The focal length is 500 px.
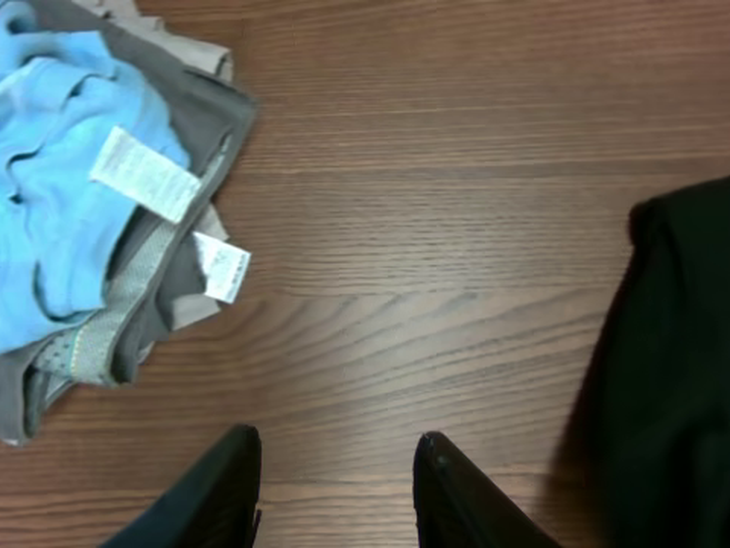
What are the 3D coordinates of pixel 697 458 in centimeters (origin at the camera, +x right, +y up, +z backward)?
(21.1, -11.8, -32.2)

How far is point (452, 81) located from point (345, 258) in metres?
0.156

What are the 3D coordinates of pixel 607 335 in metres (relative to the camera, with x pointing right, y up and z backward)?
(0.170, -0.043, -0.355)

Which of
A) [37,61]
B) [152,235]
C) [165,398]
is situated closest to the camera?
[37,61]

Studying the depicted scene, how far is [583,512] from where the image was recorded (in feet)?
1.115

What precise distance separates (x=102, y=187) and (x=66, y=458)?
198 millimetres

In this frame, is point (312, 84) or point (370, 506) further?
point (312, 84)

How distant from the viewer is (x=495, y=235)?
35.9 cm

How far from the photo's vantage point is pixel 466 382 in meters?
0.344

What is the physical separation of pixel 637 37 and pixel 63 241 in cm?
42.2

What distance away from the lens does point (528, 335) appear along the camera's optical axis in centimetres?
35.2

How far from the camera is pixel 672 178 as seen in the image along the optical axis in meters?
0.376

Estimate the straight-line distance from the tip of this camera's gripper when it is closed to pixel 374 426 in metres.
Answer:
0.250

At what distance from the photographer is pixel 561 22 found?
0.385m

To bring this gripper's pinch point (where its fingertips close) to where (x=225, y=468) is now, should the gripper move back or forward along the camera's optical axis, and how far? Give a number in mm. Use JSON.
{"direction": "back", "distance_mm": 23}

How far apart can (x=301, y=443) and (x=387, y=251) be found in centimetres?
14.3

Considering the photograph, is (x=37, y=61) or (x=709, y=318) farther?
(x=709, y=318)

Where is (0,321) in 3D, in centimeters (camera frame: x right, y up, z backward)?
(-16.9, -2.2, -21.9)

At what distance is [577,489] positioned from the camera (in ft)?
1.120

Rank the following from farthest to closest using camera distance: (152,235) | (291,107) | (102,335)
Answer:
1. (291,107)
2. (152,235)
3. (102,335)

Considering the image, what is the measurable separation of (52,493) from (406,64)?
386mm

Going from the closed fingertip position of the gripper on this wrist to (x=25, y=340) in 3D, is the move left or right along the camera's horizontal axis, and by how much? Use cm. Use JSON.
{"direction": "left", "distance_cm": 15.7}

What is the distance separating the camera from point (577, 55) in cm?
38.2

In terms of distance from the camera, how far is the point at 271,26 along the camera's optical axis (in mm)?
365

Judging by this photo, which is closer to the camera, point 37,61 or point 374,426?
point 37,61

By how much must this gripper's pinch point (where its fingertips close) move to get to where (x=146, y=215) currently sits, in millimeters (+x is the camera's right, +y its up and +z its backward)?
(-111, 65, -163)

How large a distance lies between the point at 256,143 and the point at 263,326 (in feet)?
0.429
